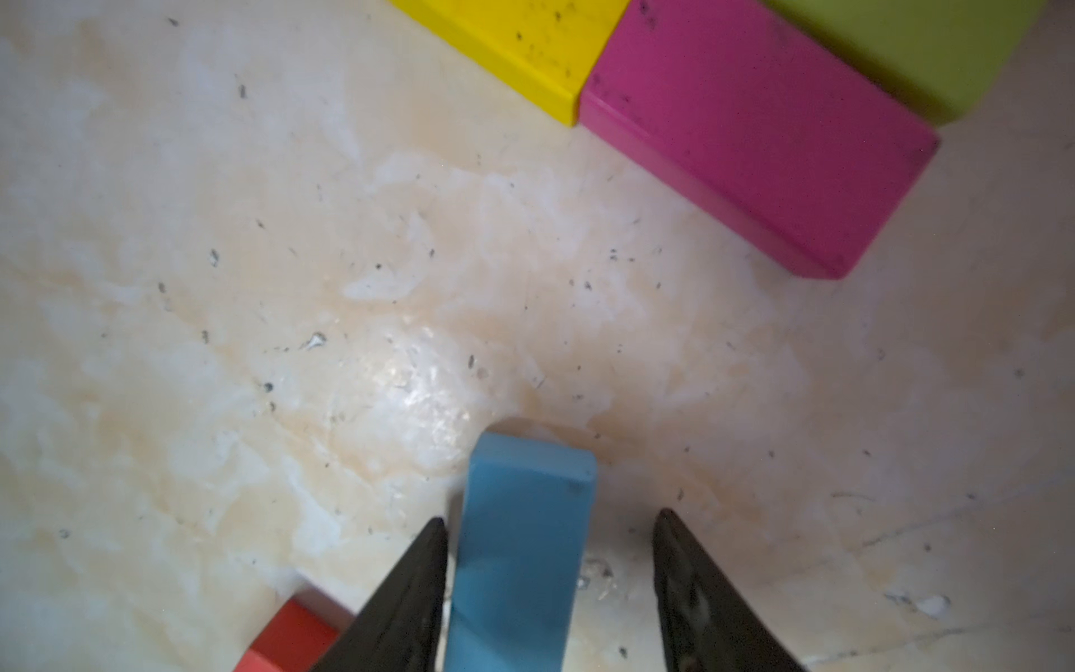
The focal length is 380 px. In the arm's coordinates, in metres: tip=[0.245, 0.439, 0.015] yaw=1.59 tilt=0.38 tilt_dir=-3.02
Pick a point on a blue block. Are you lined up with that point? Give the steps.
Blue block: at (523, 546)
Spot straight below the gripper: (541, 546)
Offset right in the image ≈ -0.004 m
Offset up in the image ≈ 0.007 m
Image right, in the arm's axes = (cos(yaw), sin(yaw)) = (cos(1.59), sin(1.59)) = (-0.019, 1.000)
Image up, in the arm's axes = (-sin(yaw), cos(yaw)) = (-1.000, -0.019)
Move = offset right * image right + offset up * image up = -0.004 * (-0.019, 1.000) + 0.007 * (-1.000, -0.019) = (-0.007, -0.004) m
Goal = tip + move = (0.245, 0.439) + (-0.007, -0.004) = (0.238, 0.435) m
Length of the move = sqrt((-0.007)^2 + (-0.004)^2) = 0.008 m
Lined up (within 0.02 m)? 0.008 < 0.02, so yes
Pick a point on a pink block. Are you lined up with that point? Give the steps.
Pink block: at (755, 133)
Spot straight below the gripper: (541, 546)
Offset right in the image ≈ 0.040 m
Offset up in the image ≈ 0.086 m
Image right, in the arm's axes = (cos(yaw), sin(yaw)) = (cos(1.59), sin(1.59)) = (-0.019, 1.000)
Image up, in the arm's axes = (-sin(yaw), cos(yaw)) = (-1.000, -0.019)
Move = offset right * image right + offset up * image up = 0.040 * (-0.019, 1.000) + 0.086 * (-1.000, -0.019) = (-0.087, 0.038) m
Goal = tip + move = (0.245, 0.439) + (-0.087, 0.038) = (0.158, 0.477) m
Length of the move = sqrt((-0.087)^2 + 0.038^2) = 0.095 m
Lined up (within 0.02 m)? 0.095 >= 0.02, so no
